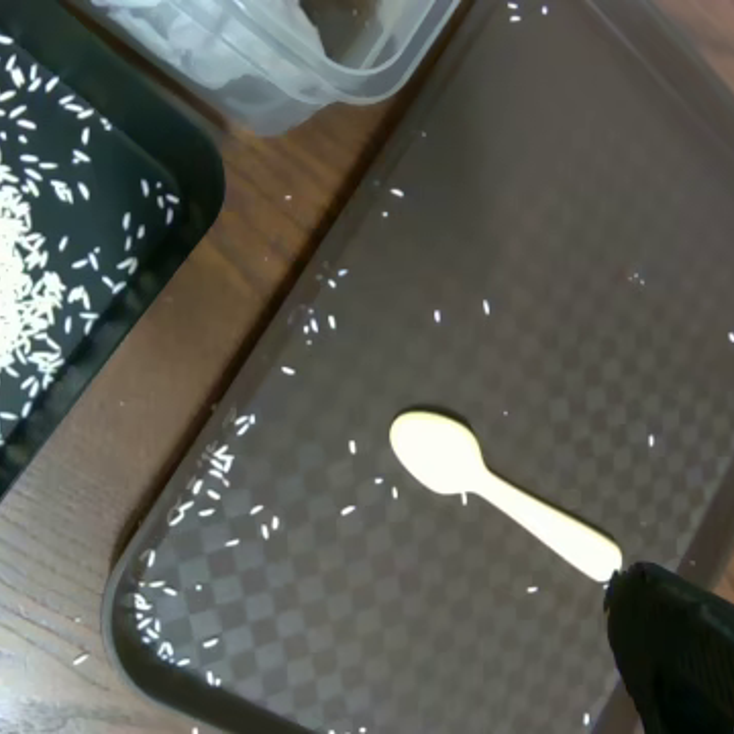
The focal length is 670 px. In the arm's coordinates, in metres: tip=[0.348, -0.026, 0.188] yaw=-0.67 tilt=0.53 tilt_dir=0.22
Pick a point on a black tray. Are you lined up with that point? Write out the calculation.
Black tray: pixel (125, 266)
Going straight down, the gripper lands at: (129, 425)
Offset right in the image ≈ -0.002 m
Offset up in the image ≈ 0.066 m
Image right, in the arm's axes = (cos(yaw), sin(yaw)) = (cos(-0.67), sin(-0.67)) = (0.784, -0.621)
Image up, in the arm's axes = (-sin(yaw), cos(yaw)) = (0.621, 0.784)
Move = offset right · image right + offset up · image up = -0.002 · (0.784, -0.621) + 0.066 · (0.621, 0.784) = (0.039, 0.053) m
Target = tip + move = (0.348, -0.026) + (0.039, 0.053) = (0.387, 0.027) m
Length of the move = √(0.039² + 0.053²) = 0.066 m
Lined up (within 0.02 m)? 0.066 ≥ 0.02, so no
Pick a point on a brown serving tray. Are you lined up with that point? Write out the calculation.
Brown serving tray: pixel (614, 266)
Going straight down, the gripper lands at: (129, 425)
Offset right in the image ≈ 0.252 m
Offset up in the image ≈ 0.076 m
Image right, in the arm's axes = (cos(yaw), sin(yaw)) = (cos(-0.67), sin(-0.67)) = (0.784, -0.621)
Image up, in the arm's axes = (-sin(yaw), cos(yaw)) = (0.621, 0.784)
Move = offset right · image right + offset up · image up = 0.252 · (0.784, -0.621) + 0.076 · (0.621, 0.784) = (0.245, -0.097) m
Target = tip + move = (0.348, -0.026) + (0.245, -0.097) = (0.593, -0.123) m
Length of the move = √(0.245² + (-0.097)²) = 0.264 m
Lined up (within 0.02 m)? 0.264 ≥ 0.02, so no
